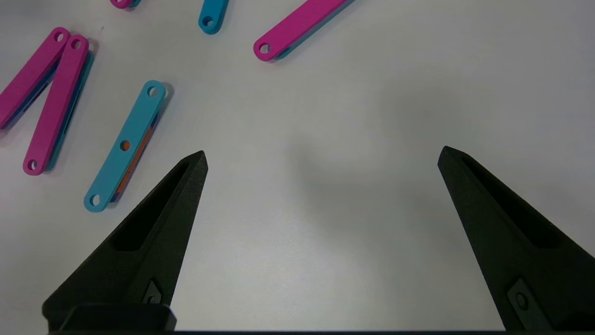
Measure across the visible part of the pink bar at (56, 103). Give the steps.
Actual size ≈ 12.8 cm
Endpoints: (31, 174), (81, 36)
Size in the image = √((81 - 31)² + (174 - 36)²) = 147 px
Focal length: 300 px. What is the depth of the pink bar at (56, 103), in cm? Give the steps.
Depth = focal length × actual size / size in the image = 300 × 12.8 / 147 = 26.1 cm
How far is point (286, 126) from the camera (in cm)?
24.3
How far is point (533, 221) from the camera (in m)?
0.080
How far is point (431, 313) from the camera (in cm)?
21.0
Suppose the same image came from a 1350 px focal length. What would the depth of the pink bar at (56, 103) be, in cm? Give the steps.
Depth = focal length × actual size / size in the image = 1350 × 12.8 / 147 = 117.6 cm
